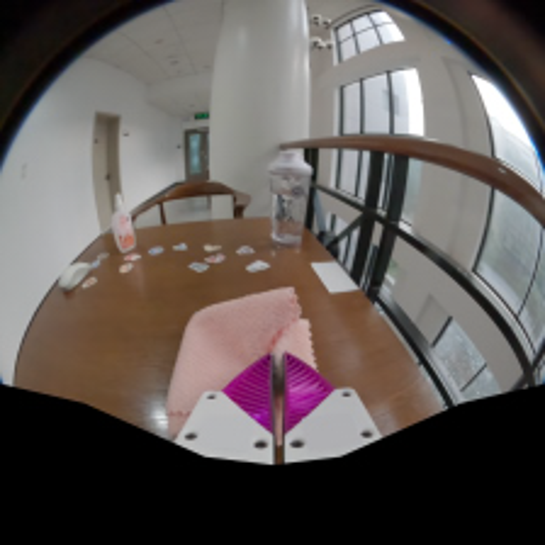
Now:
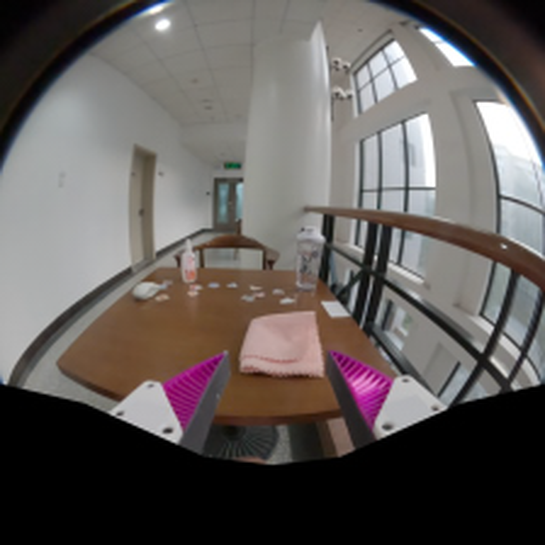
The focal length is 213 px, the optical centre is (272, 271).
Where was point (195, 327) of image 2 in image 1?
[115, 331]
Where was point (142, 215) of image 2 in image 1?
[109, 179]
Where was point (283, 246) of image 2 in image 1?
[255, 190]
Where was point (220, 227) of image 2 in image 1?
[193, 178]
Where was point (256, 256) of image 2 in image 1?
[226, 203]
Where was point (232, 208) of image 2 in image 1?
[204, 157]
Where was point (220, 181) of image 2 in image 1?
[190, 132]
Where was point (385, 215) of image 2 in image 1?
[400, 139]
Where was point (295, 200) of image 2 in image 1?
[269, 138]
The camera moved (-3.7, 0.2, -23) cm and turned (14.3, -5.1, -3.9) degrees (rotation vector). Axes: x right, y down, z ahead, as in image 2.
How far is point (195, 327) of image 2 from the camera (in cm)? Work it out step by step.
Match in image 1: (115, 331)
Lens distortion: too large to triangulate
Depth ~ 45.8 cm
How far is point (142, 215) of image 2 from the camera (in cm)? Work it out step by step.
Match in image 1: (109, 179)
Lens distortion: too large to triangulate
Depth ~ 348.9 cm
